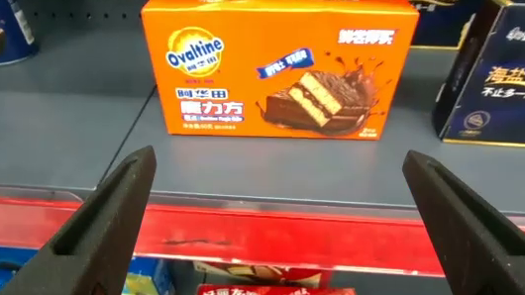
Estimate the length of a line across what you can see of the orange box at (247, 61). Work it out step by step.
True size ≈ 17.0 cm
Endpoints: (151, 59), (402, 66)
Size in pixels = √((402 − 151)² + (66 − 59)²) = 251 px
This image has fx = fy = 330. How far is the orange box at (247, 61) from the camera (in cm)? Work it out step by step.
Depth = focal length × true size ÷ size in pixels = 330 × 17.0 ÷ 251 = 22.4 cm
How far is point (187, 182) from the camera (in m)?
0.232
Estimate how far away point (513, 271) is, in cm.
7.1
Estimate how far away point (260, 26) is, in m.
0.205
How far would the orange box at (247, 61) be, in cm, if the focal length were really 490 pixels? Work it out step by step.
Depth = focal length × true size ÷ size in pixels = 490 × 17.0 ÷ 251 = 33.2 cm
